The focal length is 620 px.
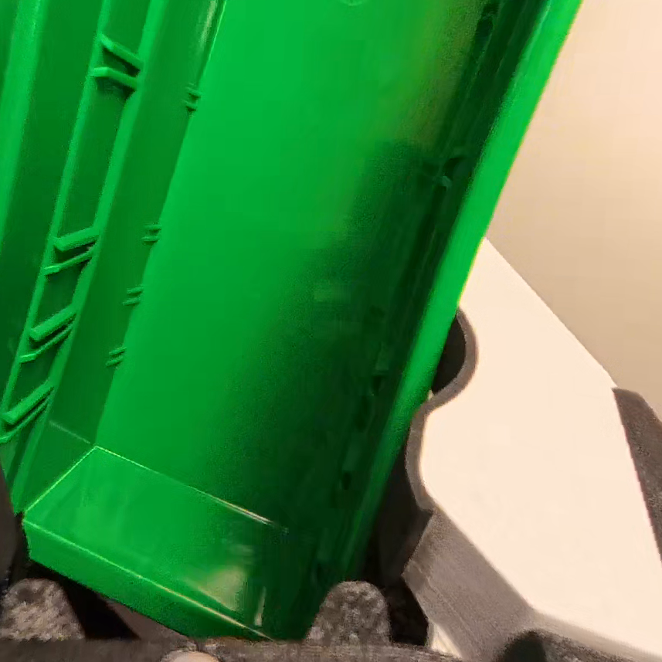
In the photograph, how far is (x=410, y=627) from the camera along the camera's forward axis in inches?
3.46

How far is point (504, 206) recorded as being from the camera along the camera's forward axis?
290mm

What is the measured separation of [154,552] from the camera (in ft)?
0.635

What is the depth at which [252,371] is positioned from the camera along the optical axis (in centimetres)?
21.0

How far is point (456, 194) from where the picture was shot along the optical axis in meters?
0.122

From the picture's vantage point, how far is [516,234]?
290 millimetres

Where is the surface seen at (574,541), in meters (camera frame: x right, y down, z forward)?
(0.024, 0.021, 0.077)

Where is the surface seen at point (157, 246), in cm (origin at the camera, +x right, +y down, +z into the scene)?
(-6.0, -3.0, 20.2)

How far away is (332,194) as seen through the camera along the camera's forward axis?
196mm

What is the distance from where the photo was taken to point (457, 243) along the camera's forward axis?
0.105 meters

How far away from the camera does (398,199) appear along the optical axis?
19.4 centimetres
